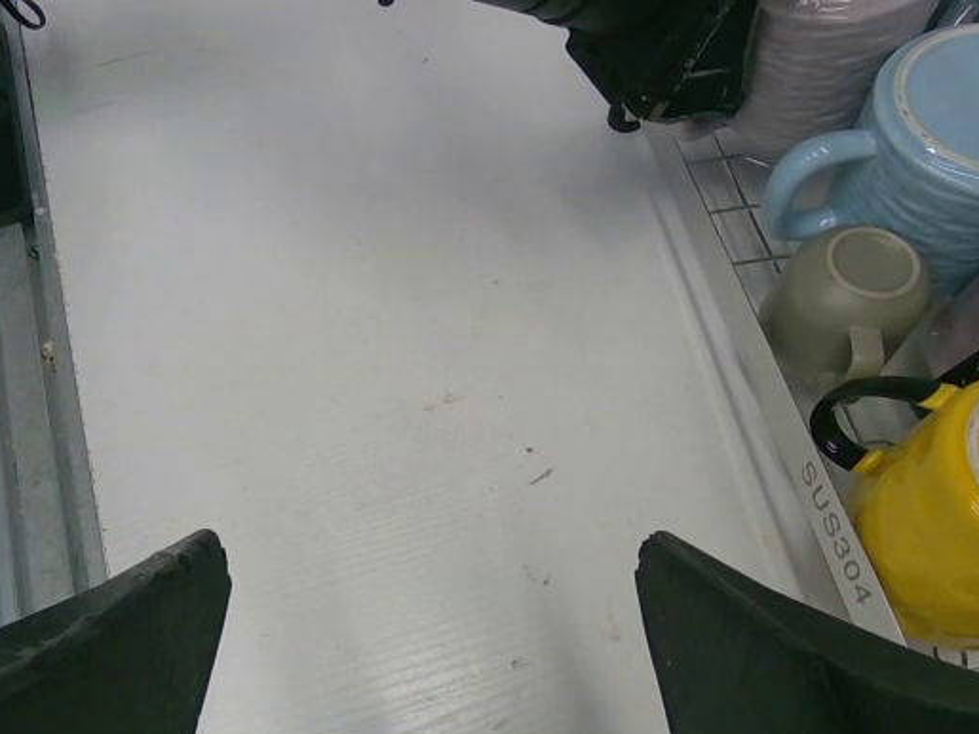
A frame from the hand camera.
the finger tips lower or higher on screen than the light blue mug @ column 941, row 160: lower
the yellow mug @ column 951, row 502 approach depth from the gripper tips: 6.9 cm
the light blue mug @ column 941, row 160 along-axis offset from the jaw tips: 21.2 cm
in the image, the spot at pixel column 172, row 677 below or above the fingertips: below
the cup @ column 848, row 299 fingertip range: 26.3 cm
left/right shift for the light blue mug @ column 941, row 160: 21.2 cm to the right
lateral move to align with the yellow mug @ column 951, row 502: 17.8 cm to the right
